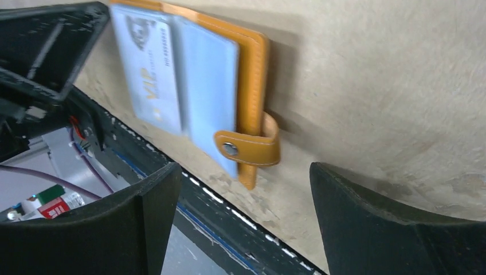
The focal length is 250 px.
**Question:** If I'm looking through this camera, how far away is the card holder at 249,145?
**Answer:** 5.3 inches

